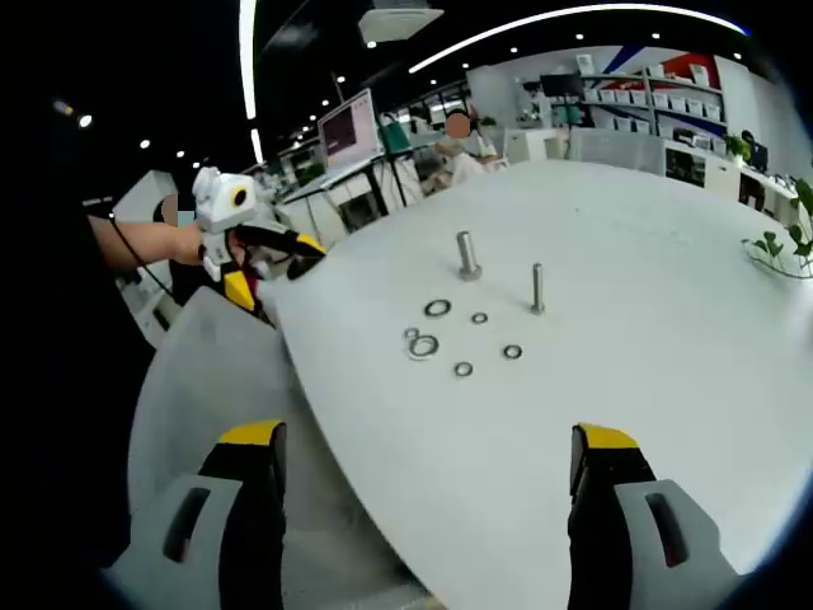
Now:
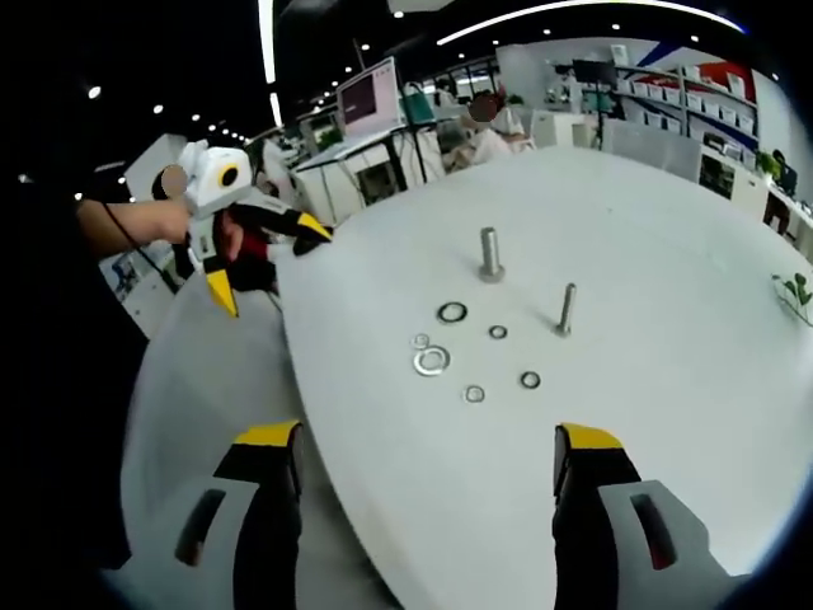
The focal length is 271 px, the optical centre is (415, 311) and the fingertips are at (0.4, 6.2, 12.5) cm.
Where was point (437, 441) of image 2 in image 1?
[433, 413]
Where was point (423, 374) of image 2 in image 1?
[415, 359]
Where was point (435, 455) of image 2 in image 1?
[432, 425]
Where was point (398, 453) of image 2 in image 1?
[398, 427]
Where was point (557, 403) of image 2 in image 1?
[539, 371]
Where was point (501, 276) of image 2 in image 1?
[478, 274]
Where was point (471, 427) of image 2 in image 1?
[463, 399]
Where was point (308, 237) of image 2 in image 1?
[305, 253]
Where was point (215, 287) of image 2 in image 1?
[234, 284]
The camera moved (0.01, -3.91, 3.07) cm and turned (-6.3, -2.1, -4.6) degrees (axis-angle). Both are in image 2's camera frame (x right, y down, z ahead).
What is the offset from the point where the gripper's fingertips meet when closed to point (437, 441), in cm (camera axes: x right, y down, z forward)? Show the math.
Same point in image 1: (433, 413)
Lens distortion: too large to triangulate
Depth by eye ≈ 19.6 cm
Right of the camera ≈ 1.7 cm
Down from the camera ≈ 10.3 cm
From the fingertips = (right, down, depth) - fingertips = (1.7, 10.3, 19.6) - (0.4, 6.2, 12.5) = (1.3, 4.1, 7.1) cm
Would closing now pinch that exact spot? no
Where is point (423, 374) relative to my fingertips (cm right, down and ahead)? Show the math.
Same point in image 1: (415, 359)
Lens distortion: small
Corrected for the turn = (415, 359) rotated by (6.3, 2.1, 4.6) degrees = (422, 329)
Disparity in y = 329 - 374 = -45 px
Pixels from centre = 329 - 311 = 18 px
Depth = (focal length · move down - pixels from centre · move ahead) / disparity = (271 · (-3.91) - 18 · 3.07) / (-45) = (-1059.61 - 55.26) / (-45) = -1114.87 / (-45) = 24.8 cm
Right of the camera ≈ 0.7 cm
Down from the camera ≈ 6.0 cm
From the fingertips = (right, down, depth) - fingertips = (0.7, 6.0, 24.8) - (0.4, 6.2, 12.5) = (0.3, -0.2, 12.3) cm
Would closing now pinch that exact spot? no
